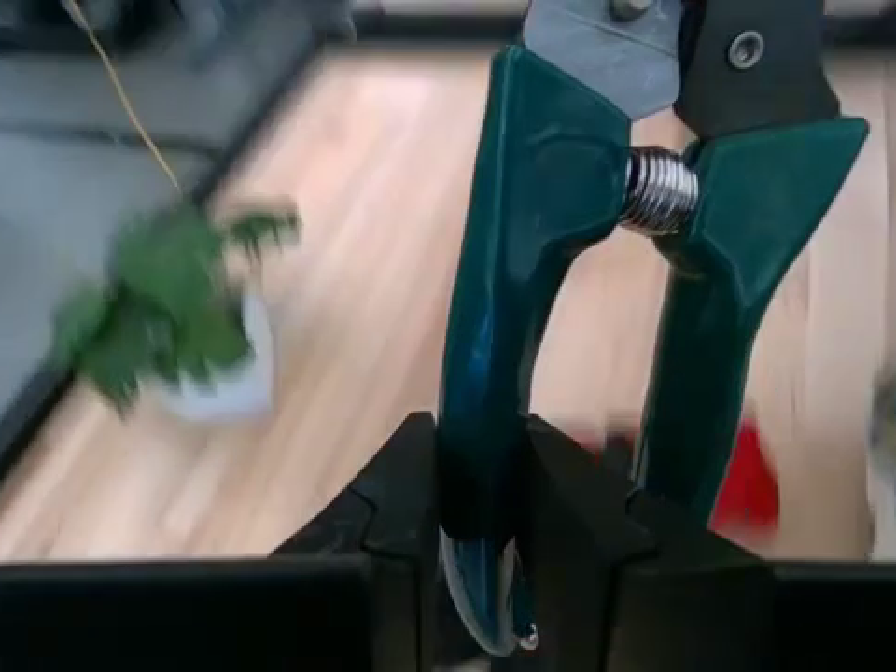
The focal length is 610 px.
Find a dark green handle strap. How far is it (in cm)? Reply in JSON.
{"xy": [551, 165], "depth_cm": 8.2}
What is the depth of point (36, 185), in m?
2.239
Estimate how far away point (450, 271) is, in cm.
45.4
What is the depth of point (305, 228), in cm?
51.3
